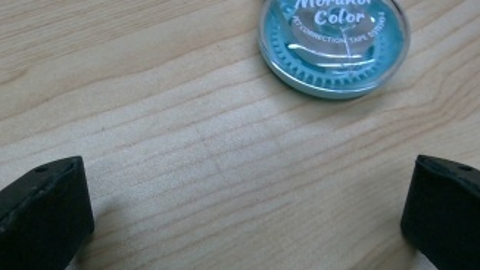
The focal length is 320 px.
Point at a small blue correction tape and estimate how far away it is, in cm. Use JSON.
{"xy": [334, 42], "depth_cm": 10.5}
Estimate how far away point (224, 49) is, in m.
0.12
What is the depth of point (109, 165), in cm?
10.2
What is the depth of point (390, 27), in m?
0.11
